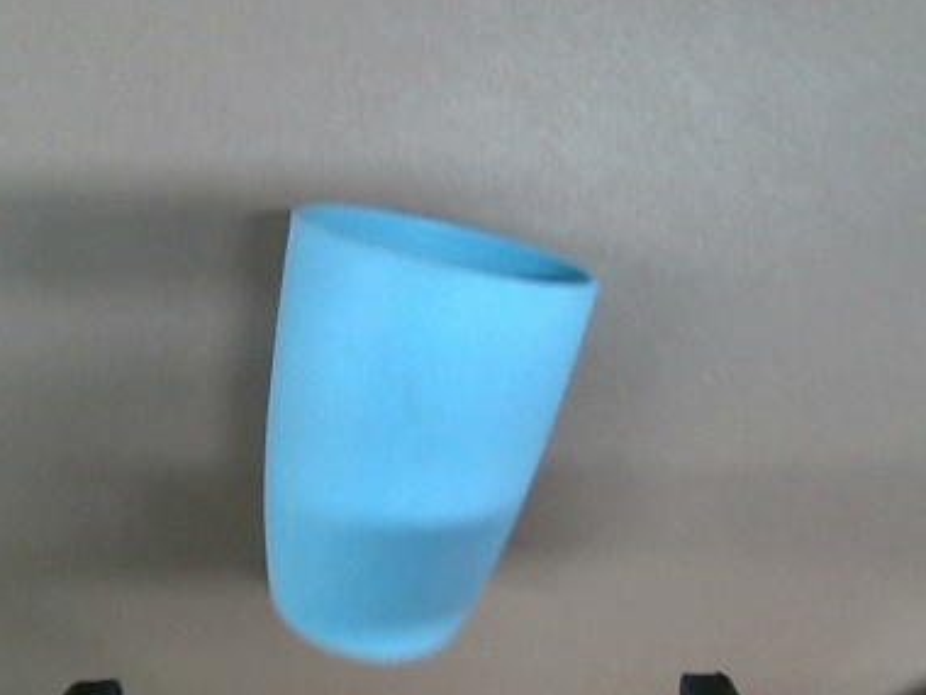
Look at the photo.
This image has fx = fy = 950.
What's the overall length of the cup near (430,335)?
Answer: 11.7 centimetres
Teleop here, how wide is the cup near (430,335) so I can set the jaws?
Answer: 6.8 centimetres
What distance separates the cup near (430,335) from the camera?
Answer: 21.4 centimetres
